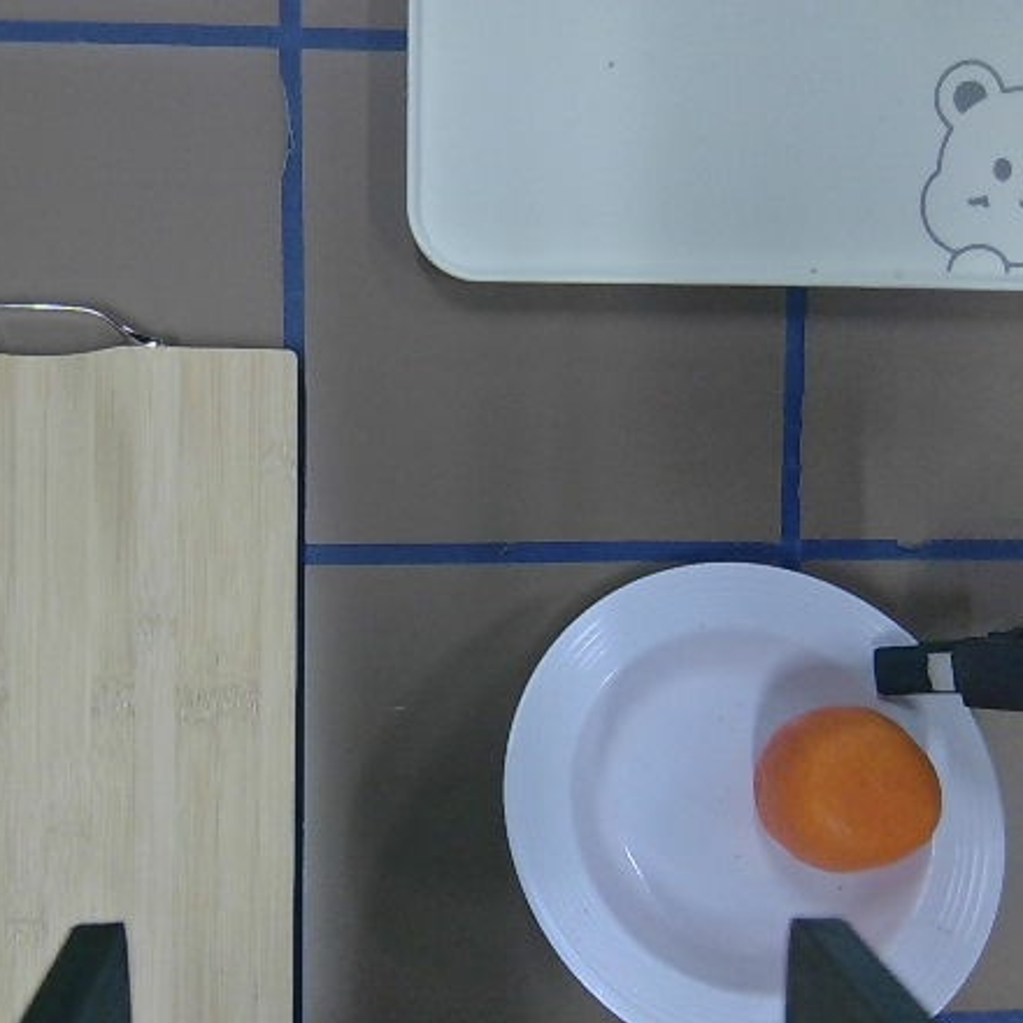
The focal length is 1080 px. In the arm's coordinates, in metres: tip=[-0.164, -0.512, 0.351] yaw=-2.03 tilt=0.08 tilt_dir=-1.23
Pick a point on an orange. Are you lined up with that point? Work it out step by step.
Orange: at (847, 784)
Spot straight below the gripper: (350, 645)
Gap right in the image ≈ 0.218 m
Gap up in the image ≈ -0.058 m
Image right, in the arm's axes = (cos(yaw), sin(yaw)) = (cos(-2.03), sin(-2.03)) = (-0.443, -0.896)
Image up, in the arm's axes = (-sin(yaw), cos(yaw)) = (0.896, -0.443)
Move = gap right * image right + gap up * image up = 0.218 * (-0.443, -0.896) + (-0.058) * (0.896, -0.443) = (-0.149, -0.170) m
Target = tip + move = (-0.164, -0.512) + (-0.149, -0.170) = (-0.313, -0.682) m
Distance to move = sqrt((-0.149)^2 + (-0.170)^2) = 0.226 m
Lined up (within 0.02 m)? 0.226 >= 0.02, so no
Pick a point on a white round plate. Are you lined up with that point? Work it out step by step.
White round plate: at (661, 889)
Spot straight below the gripper: (350, 645)
Gap right in the image ≈ 0.147 m
Gap up in the image ≈ -0.117 m
Image right, in the arm's axes = (cos(yaw), sin(yaw)) = (cos(-2.03), sin(-2.03)) = (-0.443, -0.896)
Image up, in the arm's axes = (-sin(yaw), cos(yaw)) = (0.896, -0.443)
Move = gap right * image right + gap up * image up = 0.147 * (-0.443, -0.896) + (-0.117) * (0.896, -0.443) = (-0.170, -0.080) m
Target = tip + move = (-0.164, -0.512) + (-0.170, -0.080) = (-0.334, -0.592) m
Distance to move = sqrt((-0.170)^2 + (-0.080)^2) = 0.188 m
Lined up (within 0.02 m)? 0.188 >= 0.02, so no
